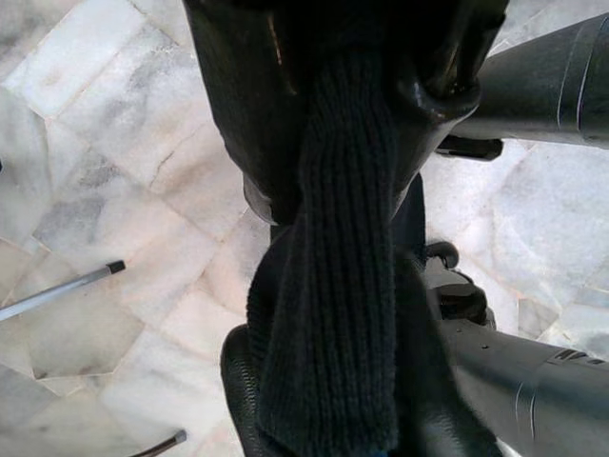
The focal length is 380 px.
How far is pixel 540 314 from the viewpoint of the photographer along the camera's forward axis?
81.1 cm

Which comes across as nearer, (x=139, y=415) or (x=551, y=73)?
(x=551, y=73)

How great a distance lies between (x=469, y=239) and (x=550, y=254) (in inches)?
7.04

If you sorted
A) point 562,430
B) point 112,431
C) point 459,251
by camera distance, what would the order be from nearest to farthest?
point 562,430 < point 459,251 < point 112,431

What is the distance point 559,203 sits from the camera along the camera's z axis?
2.450ft

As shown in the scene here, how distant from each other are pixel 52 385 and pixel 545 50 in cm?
110.7

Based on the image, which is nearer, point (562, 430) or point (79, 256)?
point (562, 430)

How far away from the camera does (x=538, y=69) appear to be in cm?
26.7

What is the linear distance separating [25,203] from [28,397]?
47.4 cm

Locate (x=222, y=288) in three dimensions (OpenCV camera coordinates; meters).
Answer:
(-0.181, 0.117, 0.830)

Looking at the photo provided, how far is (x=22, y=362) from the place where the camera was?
0.882 metres

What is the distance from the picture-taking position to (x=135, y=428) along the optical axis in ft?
3.026

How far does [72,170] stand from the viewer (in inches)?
31.16

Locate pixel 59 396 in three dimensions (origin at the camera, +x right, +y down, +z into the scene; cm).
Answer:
(-59.0, 38.7, 90.2)

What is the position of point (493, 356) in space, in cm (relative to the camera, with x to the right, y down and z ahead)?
(14.6, 9.4, 29.3)

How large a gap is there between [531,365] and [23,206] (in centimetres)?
95.5

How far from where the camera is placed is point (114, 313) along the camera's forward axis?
848 mm

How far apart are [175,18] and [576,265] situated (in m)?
0.947

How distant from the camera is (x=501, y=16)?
0.215 feet

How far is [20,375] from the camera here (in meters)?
0.892

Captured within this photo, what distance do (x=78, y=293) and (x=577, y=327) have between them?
43.31 inches

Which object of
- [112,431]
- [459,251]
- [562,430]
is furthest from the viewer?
[112,431]
